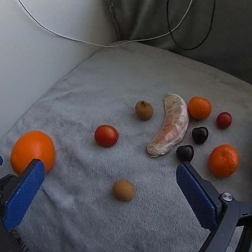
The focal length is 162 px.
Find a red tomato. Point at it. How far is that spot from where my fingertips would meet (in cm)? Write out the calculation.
Where the fingertips would meet: at (109, 160), depth ≈ 12.9 cm
Red tomato: at (106, 135), depth ≈ 21.7 cm
Ahead = object depth - fingertip depth = 21.7 - 12.9 = 8.8 cm
Right of the fingertips ≈ -0.4 cm
Down from the fingertips ≈ -1.1 cm
Total distance = √(ahead² + right² + down²) = √(8.8² + (-0.4)² + (-1.1)²) = 8.9 cm
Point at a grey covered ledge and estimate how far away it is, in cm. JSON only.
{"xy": [225, 16], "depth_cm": 19.6}
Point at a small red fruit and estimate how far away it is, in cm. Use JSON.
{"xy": [224, 120], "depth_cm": 19.0}
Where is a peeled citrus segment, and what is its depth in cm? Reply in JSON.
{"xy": [172, 131], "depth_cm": 20.0}
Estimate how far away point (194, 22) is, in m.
0.256
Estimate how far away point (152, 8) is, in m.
0.291
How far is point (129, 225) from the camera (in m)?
0.153
